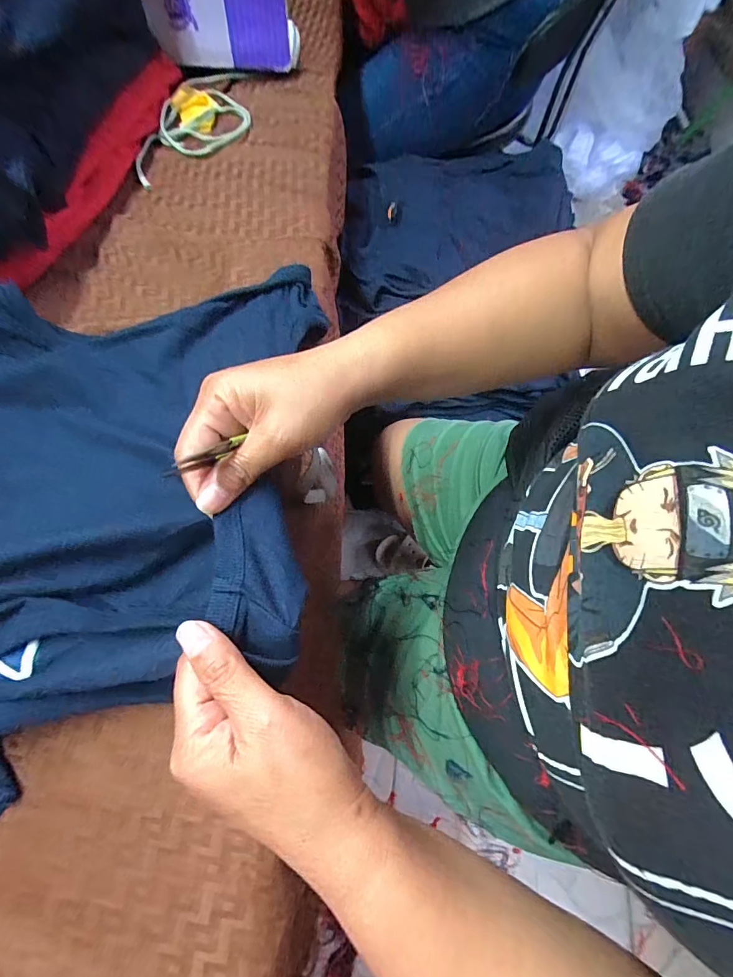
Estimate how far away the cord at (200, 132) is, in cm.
54.1
